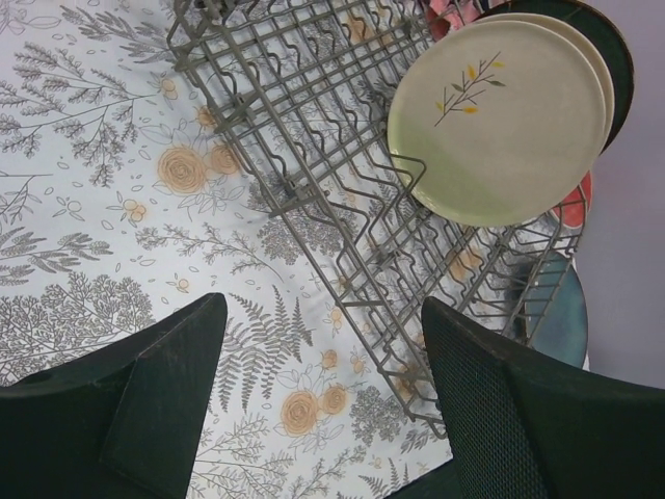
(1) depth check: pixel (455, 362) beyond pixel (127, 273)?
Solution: no
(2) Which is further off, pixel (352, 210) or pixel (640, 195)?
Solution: pixel (640, 195)
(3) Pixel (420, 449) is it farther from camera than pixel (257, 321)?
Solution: yes
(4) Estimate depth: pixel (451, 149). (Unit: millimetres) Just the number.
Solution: 462
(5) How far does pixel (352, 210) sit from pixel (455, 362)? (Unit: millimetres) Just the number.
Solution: 308
